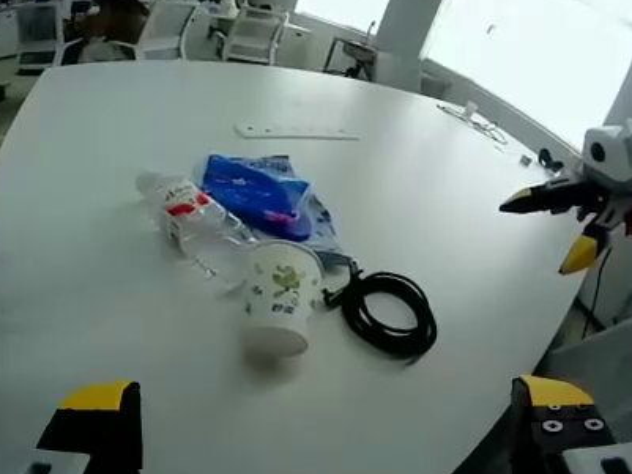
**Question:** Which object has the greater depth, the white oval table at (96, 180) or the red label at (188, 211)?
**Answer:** The white oval table.

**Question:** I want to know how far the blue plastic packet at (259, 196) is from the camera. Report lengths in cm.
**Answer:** Roughly 39.1cm.

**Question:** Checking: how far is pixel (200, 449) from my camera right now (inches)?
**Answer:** Roughly 7.4in.

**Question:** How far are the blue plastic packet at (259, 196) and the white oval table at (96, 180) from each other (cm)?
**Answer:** Roughly 22.5cm.

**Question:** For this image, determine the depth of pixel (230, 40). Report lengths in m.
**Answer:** Roughly 2.483m.

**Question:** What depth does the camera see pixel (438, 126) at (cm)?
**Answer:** Roughly 112.9cm.

